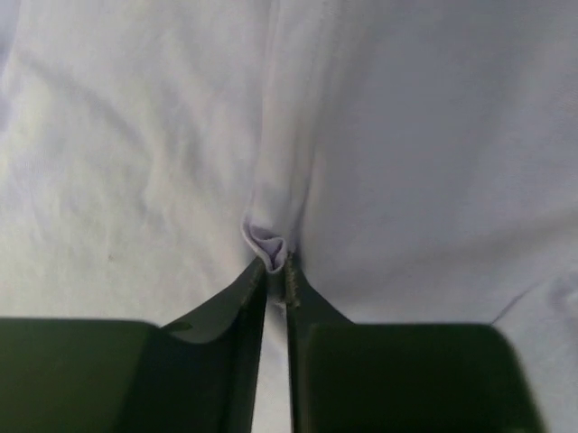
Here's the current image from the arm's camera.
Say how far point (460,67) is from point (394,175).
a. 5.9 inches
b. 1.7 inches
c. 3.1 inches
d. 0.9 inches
b.
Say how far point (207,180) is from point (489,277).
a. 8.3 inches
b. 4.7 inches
b.
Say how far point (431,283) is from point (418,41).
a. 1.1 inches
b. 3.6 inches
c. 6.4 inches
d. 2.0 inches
b.
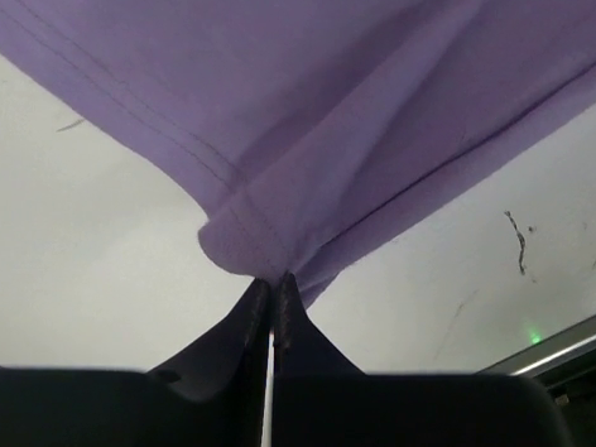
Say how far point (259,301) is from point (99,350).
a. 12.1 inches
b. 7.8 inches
b.
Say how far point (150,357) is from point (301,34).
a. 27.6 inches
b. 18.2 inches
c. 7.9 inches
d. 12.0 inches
c.
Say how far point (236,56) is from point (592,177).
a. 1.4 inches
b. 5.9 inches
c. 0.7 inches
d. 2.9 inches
b.
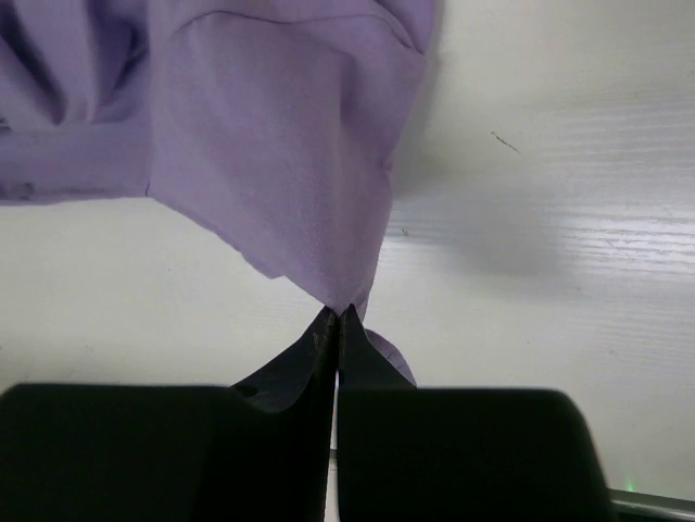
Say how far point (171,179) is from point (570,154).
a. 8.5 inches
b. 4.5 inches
a.
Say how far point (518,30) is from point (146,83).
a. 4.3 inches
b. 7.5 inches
b.
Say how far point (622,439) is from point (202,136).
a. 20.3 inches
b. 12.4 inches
b.
